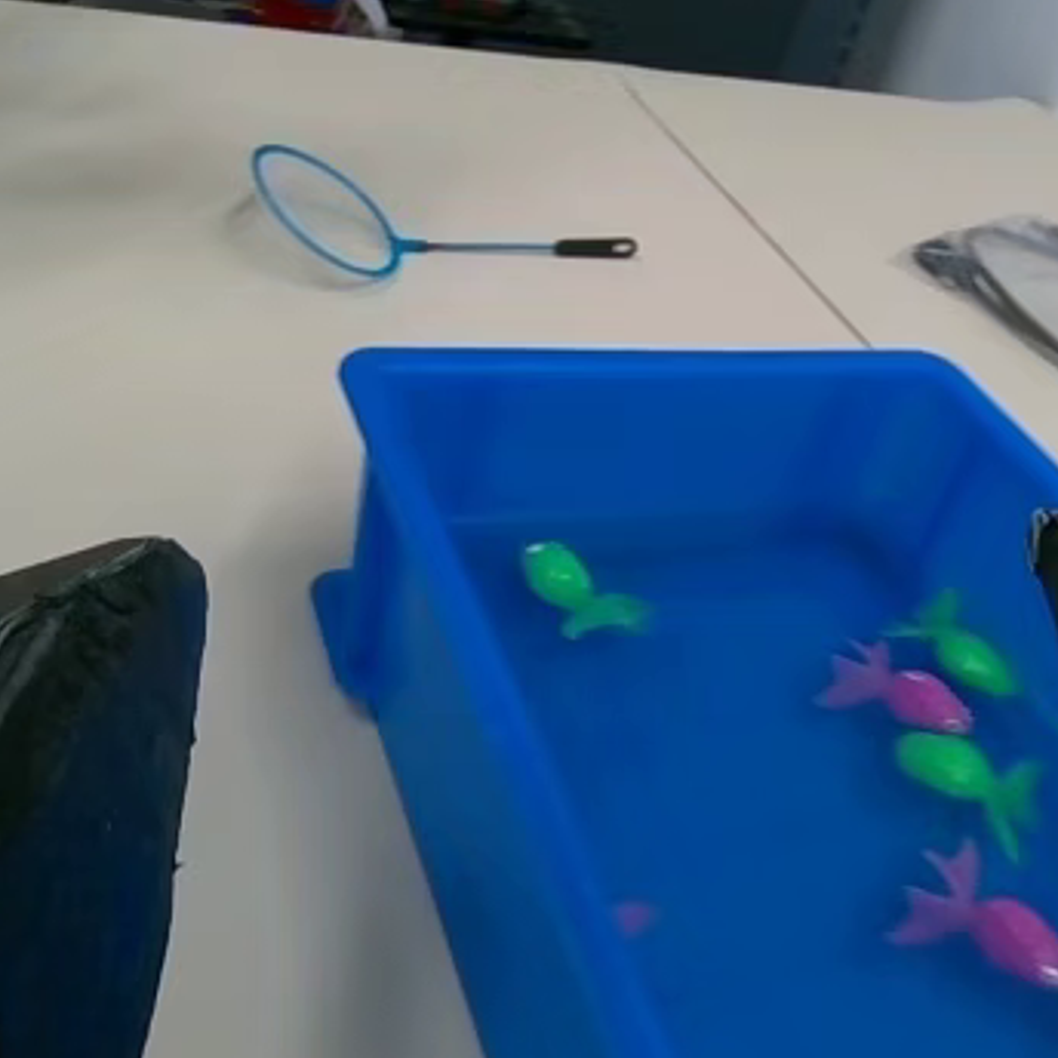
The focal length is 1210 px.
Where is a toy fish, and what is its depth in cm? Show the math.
Location: (918, 699)
Edge pixels: (835, 672), (958, 698)
Apparent size = sqrt((958 - 835)**2 + (698 - 672)**2) = 126 px
Real size ~ 3.4 cm
Distance from the camera = focal length * real size / apparent size = 1210 * 3.4 / 126 = 32.7 cm
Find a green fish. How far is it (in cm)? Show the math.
Location: (939, 761)
Edge pixels: (925, 732), (1035, 820)
Apparent size = sqrt((1035 - 925)**2 + (820 - 732)**2) = 141 px
Real size ~ 3.4 cm
Distance from the camera = focal length * real size / apparent size = 1210 * 3.4 / 141 = 29.2 cm
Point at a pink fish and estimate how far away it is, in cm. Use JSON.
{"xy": [1013, 939], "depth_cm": 27.6}
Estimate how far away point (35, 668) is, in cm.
6.9
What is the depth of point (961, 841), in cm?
30.0
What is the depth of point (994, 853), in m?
0.298
